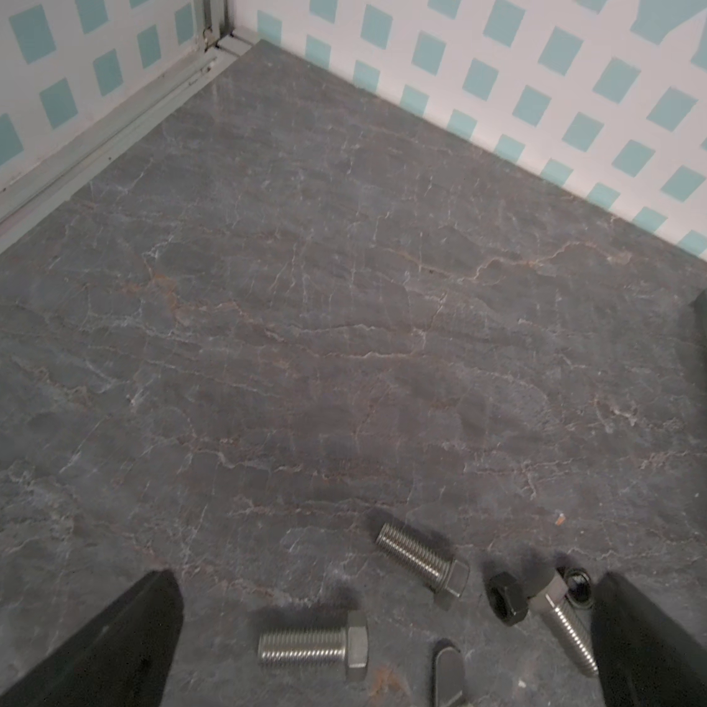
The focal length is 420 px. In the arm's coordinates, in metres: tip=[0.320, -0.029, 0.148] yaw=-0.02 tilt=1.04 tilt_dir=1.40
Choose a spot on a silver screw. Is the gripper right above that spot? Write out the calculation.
Silver screw: at (444, 573)
Going straight down, the gripper lands at: (303, 623)
Offset right in the picture ≈ 0.069 m
Offset up in the picture ≈ 0.020 m
Picture right, in the arm's axes = (cos(yaw), sin(yaw)) = (cos(-0.02), sin(-0.02)) = (1.000, -0.020)
Picture up, in the arm's axes = (-sin(yaw), cos(yaw)) = (0.020, 1.000)
Move = offset right × picture right + offset up × picture up = 0.069 × (1.000, -0.020) + 0.020 × (0.020, 1.000) = (0.069, 0.019) m
New position = tip + move = (0.320, -0.029) + (0.069, 0.019) = (0.389, -0.010) m
Length of the move = √(0.069² + 0.019²) = 0.072 m
Lined up (within 0.02 m)? 0.072 ≥ 0.02, so no
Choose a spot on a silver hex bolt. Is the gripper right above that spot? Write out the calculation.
Silver hex bolt: at (548, 602)
Going straight down, the gripper lands at: (303, 623)
Offset right in the picture ≈ 0.126 m
Offset up in the picture ≈ 0.009 m
Picture right, in the arm's axes = (cos(yaw), sin(yaw)) = (cos(-0.02), sin(-0.02)) = (1.000, -0.020)
Picture up, in the arm's axes = (-sin(yaw), cos(yaw)) = (0.020, 1.000)
Move = offset right × picture right + offset up × picture up = 0.126 × (1.000, -0.020) + 0.009 × (0.020, 1.000) = (0.126, 0.006) m
New position = tip + move = (0.320, -0.029) + (0.126, 0.006) = (0.446, -0.023) m
Length of the move = √(0.126² + 0.006²) = 0.126 m
Lined up (within 0.02 m)? 0.126 ≥ 0.02, so no
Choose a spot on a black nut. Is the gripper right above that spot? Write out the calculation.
Black nut: at (503, 589)
Going straight down, the gripper lands at: (303, 623)
Offset right in the picture ≈ 0.102 m
Offset up in the picture ≈ 0.015 m
Picture right, in the arm's axes = (cos(yaw), sin(yaw)) = (cos(-0.02), sin(-0.02)) = (1.000, -0.020)
Picture up, in the arm's axes = (-sin(yaw), cos(yaw)) = (0.020, 1.000)
Move = offset right × picture right + offset up × picture up = 0.102 × (1.000, -0.020) + 0.015 × (0.020, 1.000) = (0.102, 0.013) m
New position = tip + move = (0.320, -0.029) + (0.102, 0.013) = (0.422, -0.016) m
Length of the move = √(0.102² + 0.013²) = 0.103 m
Lined up (within 0.02 m)? 0.103 ≥ 0.02, so no
